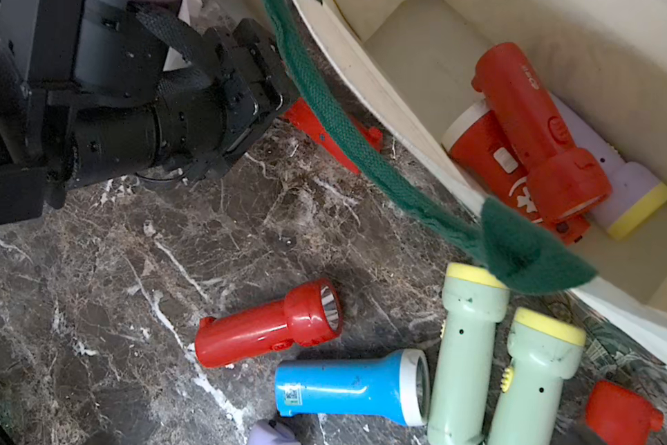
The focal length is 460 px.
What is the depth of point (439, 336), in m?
0.36
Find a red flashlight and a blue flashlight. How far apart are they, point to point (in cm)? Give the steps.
Red flashlight: at (302, 319), depth ≈ 35.1 cm
Blue flashlight: at (380, 385), depth ≈ 32.6 cm
Gap across the image ≈ 6.8 cm
Depth gap = 35.1 - 32.6 = 2.5 cm
Straight-line distance = sqrt(gap across the image^2 + depth gap^2) = sqrt(6.8^2 + 2.5^2) = 7.2 cm
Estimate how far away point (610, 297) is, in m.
0.14
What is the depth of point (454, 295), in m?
0.33
